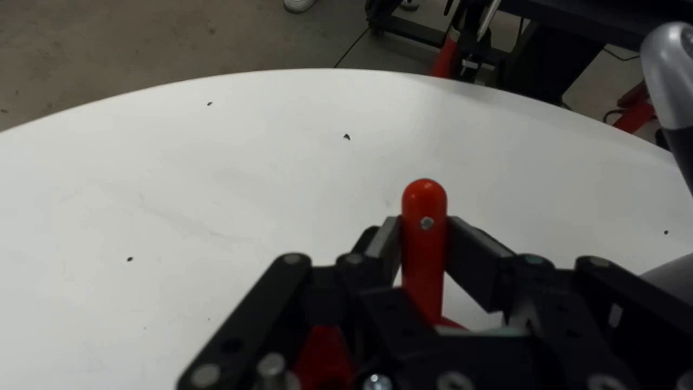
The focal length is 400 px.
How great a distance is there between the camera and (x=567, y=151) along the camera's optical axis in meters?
0.315

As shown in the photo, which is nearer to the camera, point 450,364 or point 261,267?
point 450,364

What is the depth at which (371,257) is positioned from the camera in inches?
4.96

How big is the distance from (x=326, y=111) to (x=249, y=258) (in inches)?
5.04

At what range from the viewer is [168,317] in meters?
0.223

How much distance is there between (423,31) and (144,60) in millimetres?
934

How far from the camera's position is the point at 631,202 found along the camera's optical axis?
29.7 cm

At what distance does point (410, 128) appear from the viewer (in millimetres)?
307

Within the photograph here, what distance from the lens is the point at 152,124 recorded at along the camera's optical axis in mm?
284

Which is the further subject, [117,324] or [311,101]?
[311,101]

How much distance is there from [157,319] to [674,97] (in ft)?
0.843

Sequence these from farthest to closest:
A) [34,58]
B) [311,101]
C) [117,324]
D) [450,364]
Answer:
1. [34,58]
2. [311,101]
3. [117,324]
4. [450,364]

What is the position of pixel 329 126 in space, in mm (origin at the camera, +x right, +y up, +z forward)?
(-12, 52, 299)

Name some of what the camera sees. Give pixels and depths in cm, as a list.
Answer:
- spoon (424, 268): 15.9 cm

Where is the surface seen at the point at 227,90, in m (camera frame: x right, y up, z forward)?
(-0.091, 0.081, 0.305)

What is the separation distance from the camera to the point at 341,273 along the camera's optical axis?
0.116m

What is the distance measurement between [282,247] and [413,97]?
0.538ft

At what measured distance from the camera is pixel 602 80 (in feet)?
4.630
